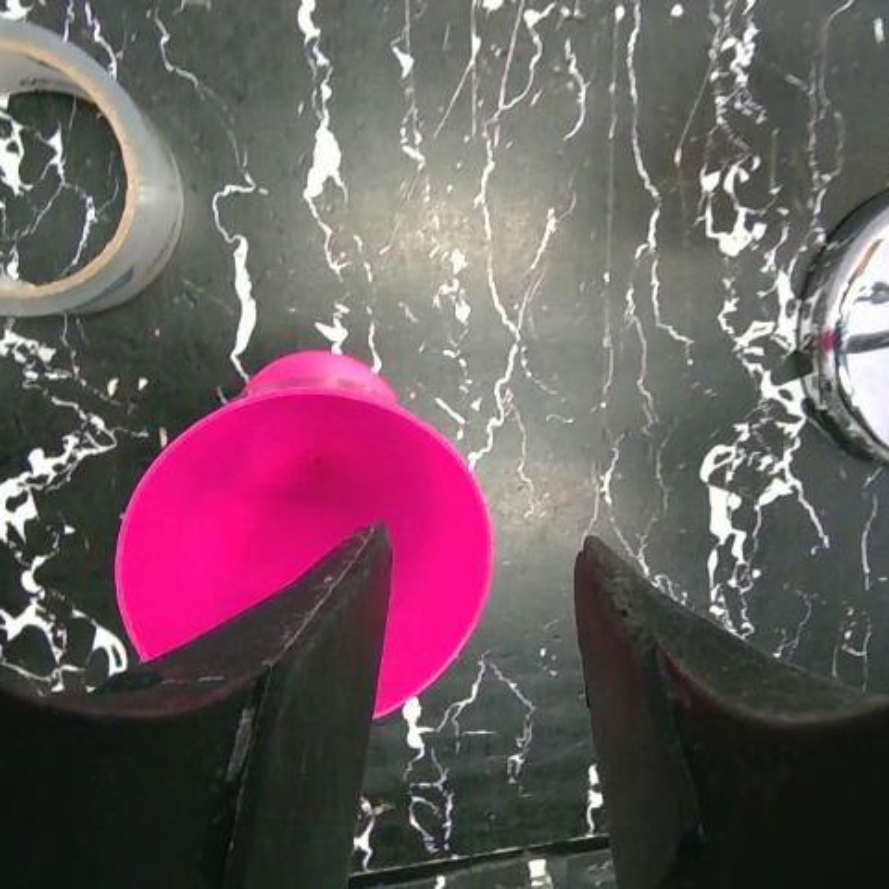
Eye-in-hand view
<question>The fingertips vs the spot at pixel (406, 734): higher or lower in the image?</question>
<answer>Higher.</answer>
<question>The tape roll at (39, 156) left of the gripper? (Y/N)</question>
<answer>Y.</answer>
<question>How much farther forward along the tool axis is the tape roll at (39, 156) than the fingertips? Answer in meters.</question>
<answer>0.182 meters.</answer>
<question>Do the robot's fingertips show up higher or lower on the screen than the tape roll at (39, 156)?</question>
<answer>Lower.</answer>
